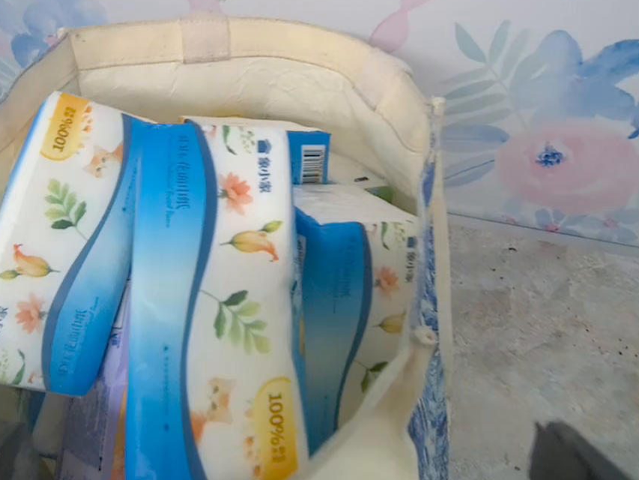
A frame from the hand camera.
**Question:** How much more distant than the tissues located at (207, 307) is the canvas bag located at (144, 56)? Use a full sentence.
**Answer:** Along the optical axis, the canvas bag located at (144, 56) lies beyond the tissues located at (207, 307) by 14 cm.

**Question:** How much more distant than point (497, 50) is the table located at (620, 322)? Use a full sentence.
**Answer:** Along the optical axis, the table located at (620, 322) lies beyond point (497, 50) by 8 cm.

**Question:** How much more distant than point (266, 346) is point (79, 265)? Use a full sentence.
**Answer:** Along the optical axis, point (79, 265) lies beyond point (266, 346) by 4 cm.

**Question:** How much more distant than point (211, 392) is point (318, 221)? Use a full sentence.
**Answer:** Along the optical axis, point (318, 221) lies beyond point (211, 392) by 5 cm.

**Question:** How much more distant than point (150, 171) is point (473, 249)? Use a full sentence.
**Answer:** Along the optical axis, point (473, 249) lies beyond point (150, 171) by 36 cm.

